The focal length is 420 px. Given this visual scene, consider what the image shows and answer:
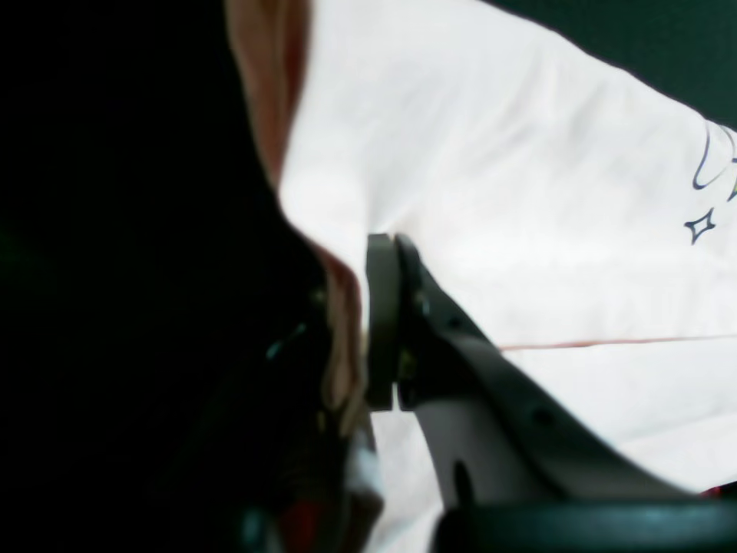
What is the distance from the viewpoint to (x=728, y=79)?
218 mm

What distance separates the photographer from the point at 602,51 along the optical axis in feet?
0.567

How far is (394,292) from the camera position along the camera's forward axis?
9.7 cm

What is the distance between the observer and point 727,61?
215 millimetres

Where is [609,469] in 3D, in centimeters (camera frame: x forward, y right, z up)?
(5.5, 3.2, -2.5)

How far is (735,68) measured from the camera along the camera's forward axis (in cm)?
21.9

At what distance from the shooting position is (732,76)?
0.219 meters

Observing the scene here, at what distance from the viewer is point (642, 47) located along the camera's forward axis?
0.605 feet

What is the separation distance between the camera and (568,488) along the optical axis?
5.0 centimetres

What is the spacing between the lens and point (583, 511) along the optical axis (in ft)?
0.136

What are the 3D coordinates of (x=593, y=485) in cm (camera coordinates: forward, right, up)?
(5.1, 2.8, -2.6)
